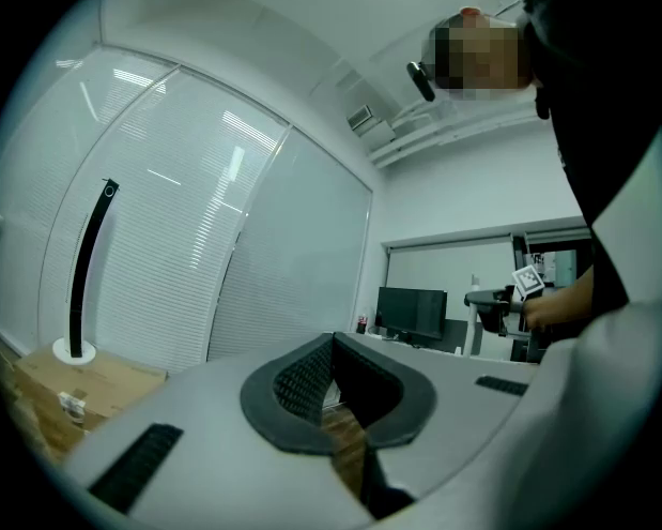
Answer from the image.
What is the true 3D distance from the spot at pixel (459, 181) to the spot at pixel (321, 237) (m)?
1.5 metres.
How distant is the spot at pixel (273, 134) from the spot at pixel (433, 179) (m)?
1.6 metres.
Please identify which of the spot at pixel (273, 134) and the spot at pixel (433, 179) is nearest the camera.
The spot at pixel (273, 134).
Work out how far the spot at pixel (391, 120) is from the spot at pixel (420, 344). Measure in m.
2.3 metres.
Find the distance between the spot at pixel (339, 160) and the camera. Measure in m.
1.4 metres.
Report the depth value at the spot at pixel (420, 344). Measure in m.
1.1 metres.
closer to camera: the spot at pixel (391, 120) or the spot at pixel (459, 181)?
The spot at pixel (459, 181).
